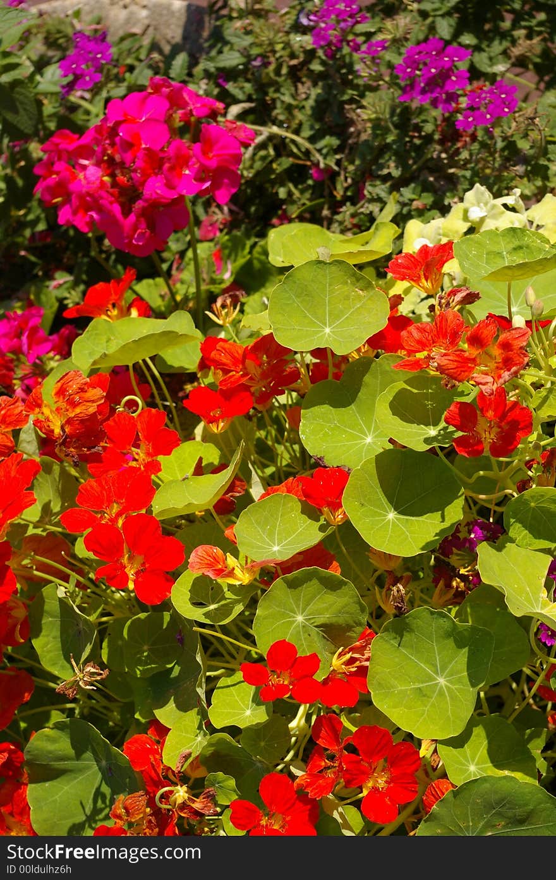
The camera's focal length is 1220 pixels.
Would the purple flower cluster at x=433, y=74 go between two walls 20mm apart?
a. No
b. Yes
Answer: a
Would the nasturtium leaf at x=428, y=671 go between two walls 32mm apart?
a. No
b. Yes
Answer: a
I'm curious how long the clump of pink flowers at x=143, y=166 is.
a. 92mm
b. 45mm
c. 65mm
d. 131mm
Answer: d
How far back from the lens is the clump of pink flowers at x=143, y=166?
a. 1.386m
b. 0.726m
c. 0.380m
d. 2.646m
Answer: b
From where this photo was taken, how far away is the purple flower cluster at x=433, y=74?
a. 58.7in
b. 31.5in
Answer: b
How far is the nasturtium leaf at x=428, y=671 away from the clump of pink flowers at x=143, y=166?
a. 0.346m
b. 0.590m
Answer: a
